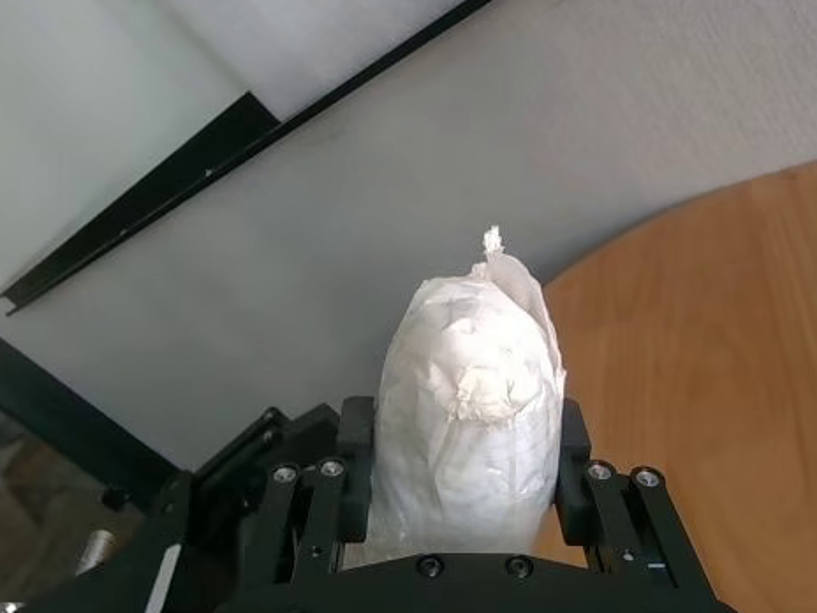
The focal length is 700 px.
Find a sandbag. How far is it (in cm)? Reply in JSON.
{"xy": [472, 406], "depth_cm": 13.7}
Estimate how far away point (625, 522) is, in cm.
12.8
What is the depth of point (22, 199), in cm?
117.3
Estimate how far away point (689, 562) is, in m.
0.117
